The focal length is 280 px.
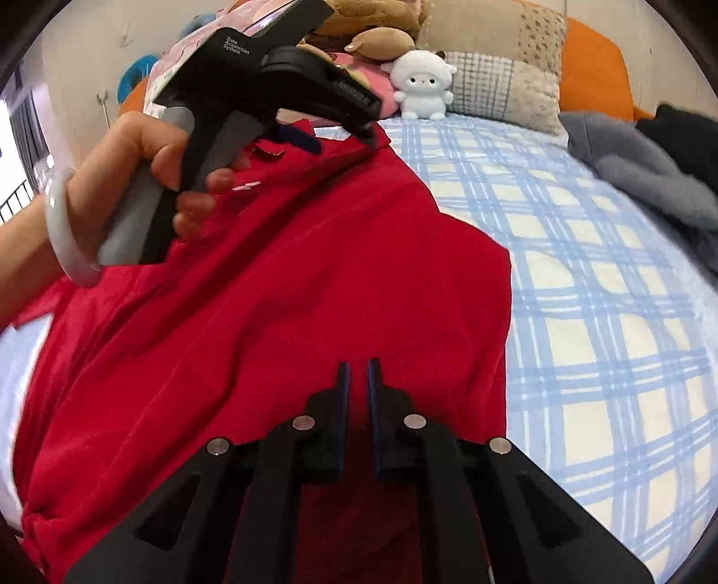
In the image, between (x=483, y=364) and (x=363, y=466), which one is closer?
(x=363, y=466)

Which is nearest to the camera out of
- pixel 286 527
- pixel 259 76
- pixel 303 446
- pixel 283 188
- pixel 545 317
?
pixel 286 527

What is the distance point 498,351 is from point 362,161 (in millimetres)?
187

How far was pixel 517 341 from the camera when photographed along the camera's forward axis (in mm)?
123

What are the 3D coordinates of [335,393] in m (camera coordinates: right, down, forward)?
(-0.008, 0.031, 0.088)

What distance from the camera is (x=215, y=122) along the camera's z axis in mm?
108

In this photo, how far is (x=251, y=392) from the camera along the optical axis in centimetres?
10.5

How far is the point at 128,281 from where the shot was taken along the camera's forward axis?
19.0 centimetres

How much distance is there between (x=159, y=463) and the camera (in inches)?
3.23

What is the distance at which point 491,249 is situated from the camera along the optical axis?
5.92 inches

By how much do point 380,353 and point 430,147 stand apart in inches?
13.23

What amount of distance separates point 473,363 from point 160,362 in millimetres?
158

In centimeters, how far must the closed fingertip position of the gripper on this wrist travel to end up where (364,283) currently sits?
4.4

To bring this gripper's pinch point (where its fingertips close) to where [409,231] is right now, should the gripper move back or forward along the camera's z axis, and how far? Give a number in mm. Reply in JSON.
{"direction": "forward", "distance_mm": 27}

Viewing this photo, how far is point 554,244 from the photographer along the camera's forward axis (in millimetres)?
162

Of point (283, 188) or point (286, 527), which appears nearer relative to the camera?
point (286, 527)

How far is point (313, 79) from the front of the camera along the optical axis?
0.101m

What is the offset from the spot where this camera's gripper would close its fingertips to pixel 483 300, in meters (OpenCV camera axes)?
(0.062, -0.036, 0.001)

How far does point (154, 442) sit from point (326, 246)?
0.436 feet

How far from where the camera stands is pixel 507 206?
0.198 m

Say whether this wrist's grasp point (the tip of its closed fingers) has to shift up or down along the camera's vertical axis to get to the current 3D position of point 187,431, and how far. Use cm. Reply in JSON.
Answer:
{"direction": "down", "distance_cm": 2.1}

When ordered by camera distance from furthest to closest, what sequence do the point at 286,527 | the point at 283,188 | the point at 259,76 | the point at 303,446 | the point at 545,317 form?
the point at 283,188
the point at 545,317
the point at 259,76
the point at 303,446
the point at 286,527

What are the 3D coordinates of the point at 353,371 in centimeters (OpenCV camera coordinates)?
(-0.2, 3.0, 10.9)

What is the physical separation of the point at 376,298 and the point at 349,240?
0.041m

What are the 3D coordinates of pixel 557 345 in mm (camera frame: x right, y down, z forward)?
(103, 24, 115)

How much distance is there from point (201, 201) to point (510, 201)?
0.754 ft

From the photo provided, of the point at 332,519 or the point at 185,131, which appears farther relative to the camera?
the point at 185,131
